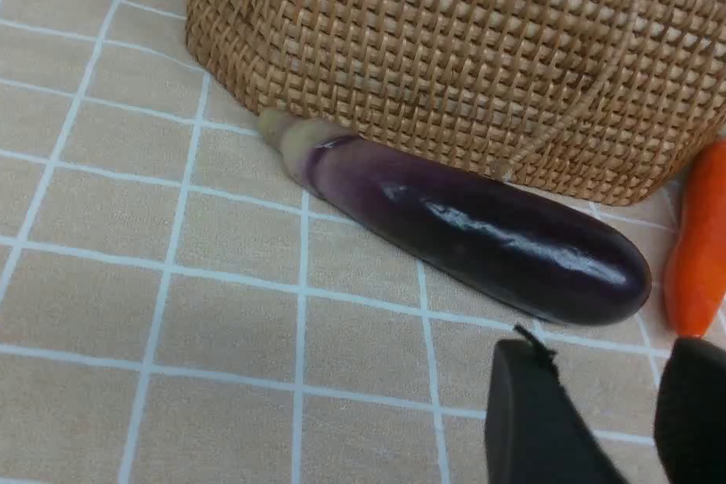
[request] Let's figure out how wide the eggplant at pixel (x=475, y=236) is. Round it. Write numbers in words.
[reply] four centimetres
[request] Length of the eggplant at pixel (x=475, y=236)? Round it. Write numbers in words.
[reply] sixteen centimetres
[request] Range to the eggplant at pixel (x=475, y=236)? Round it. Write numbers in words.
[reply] twenty-five centimetres
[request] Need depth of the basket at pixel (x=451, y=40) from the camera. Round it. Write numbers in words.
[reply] twenty-seven centimetres
